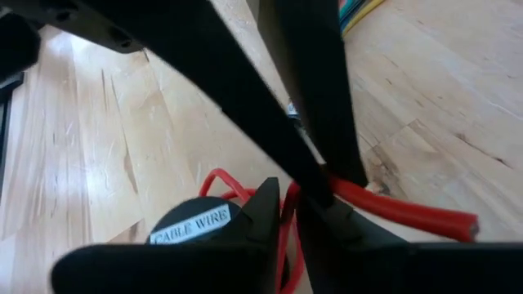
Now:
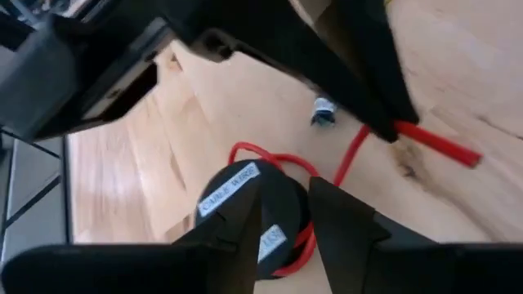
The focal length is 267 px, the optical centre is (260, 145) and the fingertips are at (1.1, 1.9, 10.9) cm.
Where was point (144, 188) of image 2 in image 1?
[89, 188]
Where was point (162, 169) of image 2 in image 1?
[113, 167]
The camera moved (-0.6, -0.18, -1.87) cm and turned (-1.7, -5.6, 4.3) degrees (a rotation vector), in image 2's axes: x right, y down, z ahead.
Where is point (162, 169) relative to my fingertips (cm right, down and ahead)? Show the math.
Match in image 1: (113, 167)
Lens distortion: small
With the camera's turn undone = (113, 167) rotated by (1.7, 5.6, -4.3) degrees = (147, 168)
Shift in x = 147 - 162 = -15 px
Pixels from centre = 147 - 260 = -113 px
Depth = (focal length * move right - pixels from centre * move ahead) / shift = (267 * (-0.6) - (-113) * (-1.87)) / (-15) = (-160.2 - 211.31) / (-15) = -371.51 / (-15) = 24.8 cm
Right of the camera ~ -9.2 cm
Down from the camera ~ 2.3 cm
From the fingertips = (right, down, depth) - fingertips = (-9.2, 2.3, 24.8) - (1.1, 1.9, 10.9) = (-10.3, 0.4, 13.9) cm
Is that point where the fingertips would close? no
